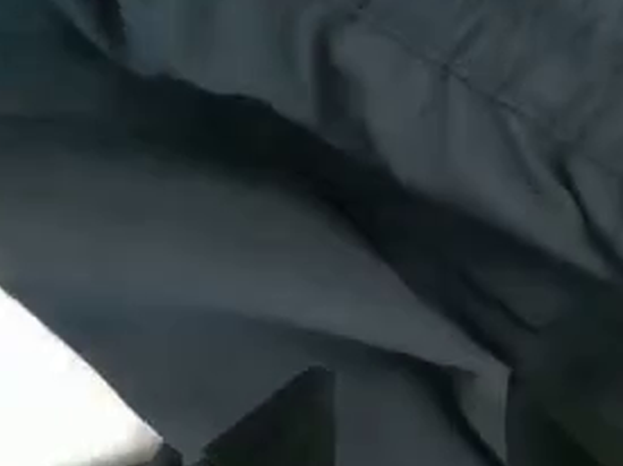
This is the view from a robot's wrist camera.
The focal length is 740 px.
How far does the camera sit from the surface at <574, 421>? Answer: Approx. 8.2 centimetres
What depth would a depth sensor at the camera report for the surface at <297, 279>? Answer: Approx. 18.7 centimetres
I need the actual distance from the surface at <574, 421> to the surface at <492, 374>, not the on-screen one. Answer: Approx. 11.3 centimetres
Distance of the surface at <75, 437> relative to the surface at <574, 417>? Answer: Approx. 15.3 centimetres
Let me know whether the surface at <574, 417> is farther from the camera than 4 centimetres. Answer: Yep
